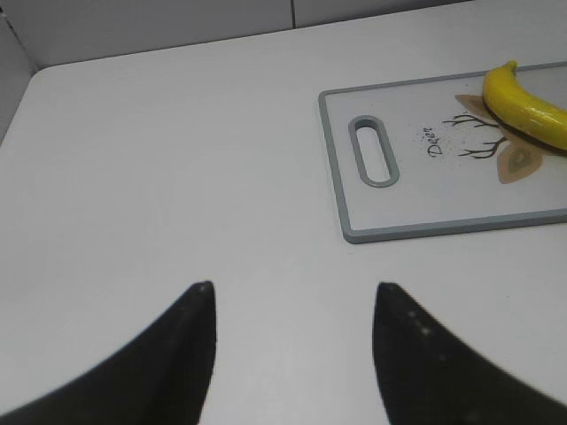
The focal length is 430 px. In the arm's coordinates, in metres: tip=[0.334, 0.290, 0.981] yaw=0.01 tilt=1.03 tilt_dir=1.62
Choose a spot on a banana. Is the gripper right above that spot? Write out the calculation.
Banana: pixel (518, 108)
Where the gripper would land: below the image
Error right in the image ≈ 0.224 m
Error up in the image ≈ 0.305 m
Image right, in the arm's axes = (cos(yaw), sin(yaw)) = (cos(0.01), sin(0.01)) = (1.000, 0.010)
Image up, in the arm's axes = (-sin(yaw), cos(yaw)) = (-0.010, 1.000)
Move = error right × image right + error up × image up = 0.224 × (1.000, 0.010) + 0.305 × (-0.010, 1.000) = (0.221, 0.307) m
New position = tip + move = (0.334, 0.290) + (0.221, 0.307) = (0.555, 0.597) m
Distance to move = √(0.221² + 0.307²) = 0.378 m
Lined up (within 0.02 m)? 0.378 ≥ 0.02, so no
